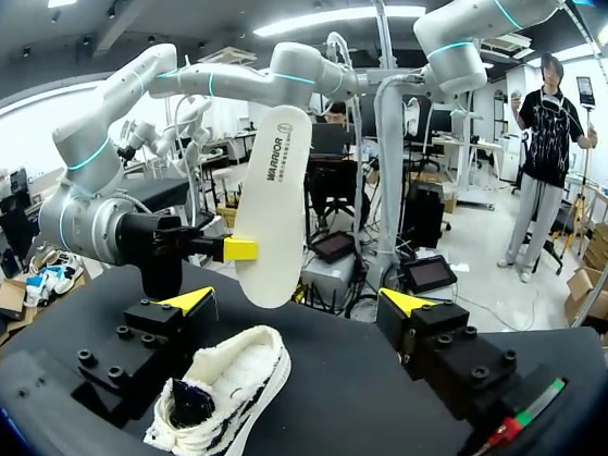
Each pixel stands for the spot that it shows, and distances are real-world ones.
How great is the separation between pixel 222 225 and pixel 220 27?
4.209 m

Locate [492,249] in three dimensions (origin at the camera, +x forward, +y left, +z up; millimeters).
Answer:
(1660, -1810, -251)

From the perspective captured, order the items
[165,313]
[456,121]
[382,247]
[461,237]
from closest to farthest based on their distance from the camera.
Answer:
[165,313] < [382,247] < [461,237] < [456,121]

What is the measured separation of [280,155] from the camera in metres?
0.256

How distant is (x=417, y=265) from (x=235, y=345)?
3.405ft

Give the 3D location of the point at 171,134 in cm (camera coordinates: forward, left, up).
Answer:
(114.1, 80.5, 55.5)

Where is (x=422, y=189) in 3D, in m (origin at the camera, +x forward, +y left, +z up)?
(1.262, -0.727, 0.222)

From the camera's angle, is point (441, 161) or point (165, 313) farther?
point (441, 161)

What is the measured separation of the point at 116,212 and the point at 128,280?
0.972 ft

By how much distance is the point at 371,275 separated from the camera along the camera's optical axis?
4.030 ft

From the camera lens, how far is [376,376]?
0.242 m

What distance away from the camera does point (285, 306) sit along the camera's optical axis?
375 millimetres

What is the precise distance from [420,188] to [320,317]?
3.992 feet

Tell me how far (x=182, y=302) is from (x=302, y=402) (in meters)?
0.228

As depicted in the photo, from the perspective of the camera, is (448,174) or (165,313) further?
(448,174)

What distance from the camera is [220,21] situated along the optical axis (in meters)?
2.784

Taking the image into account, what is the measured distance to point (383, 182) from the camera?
908 mm

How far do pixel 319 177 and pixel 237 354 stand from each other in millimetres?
1708

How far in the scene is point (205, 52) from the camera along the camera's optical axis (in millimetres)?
3882

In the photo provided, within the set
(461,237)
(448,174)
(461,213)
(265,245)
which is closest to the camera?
(265,245)

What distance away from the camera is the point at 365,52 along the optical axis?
3.945 m

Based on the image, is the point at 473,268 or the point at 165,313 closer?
the point at 165,313

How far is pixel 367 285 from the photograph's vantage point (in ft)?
4.096
